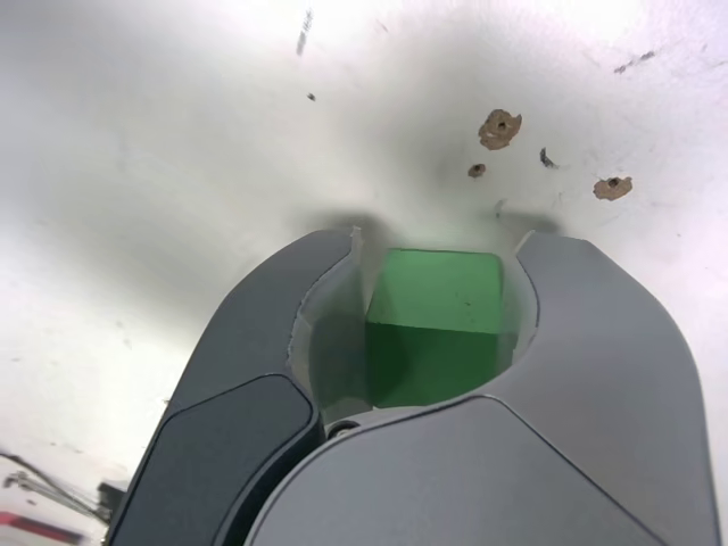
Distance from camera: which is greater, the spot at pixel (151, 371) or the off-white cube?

can't see any off-white cube

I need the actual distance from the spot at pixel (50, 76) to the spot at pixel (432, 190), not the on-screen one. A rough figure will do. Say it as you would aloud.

fourteen centimetres

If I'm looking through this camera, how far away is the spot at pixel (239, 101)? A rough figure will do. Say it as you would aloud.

fourteen centimetres

